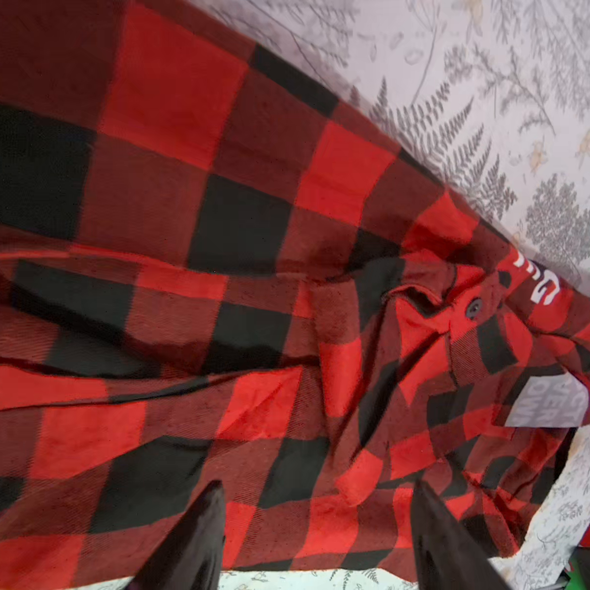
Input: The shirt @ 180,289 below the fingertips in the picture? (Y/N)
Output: N
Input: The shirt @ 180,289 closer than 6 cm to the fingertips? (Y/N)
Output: N
